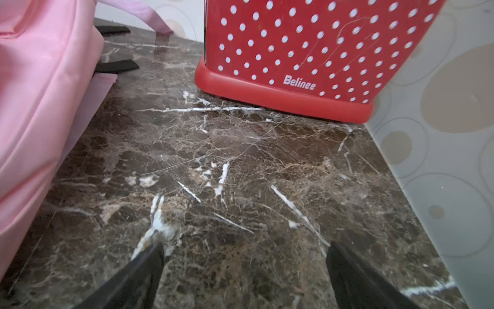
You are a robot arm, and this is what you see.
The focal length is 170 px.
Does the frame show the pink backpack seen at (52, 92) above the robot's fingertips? yep
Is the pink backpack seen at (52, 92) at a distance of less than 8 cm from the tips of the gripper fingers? nope
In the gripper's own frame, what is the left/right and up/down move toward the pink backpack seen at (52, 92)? 14.1 cm to the left; 6.9 cm up
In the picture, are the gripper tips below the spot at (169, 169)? yep
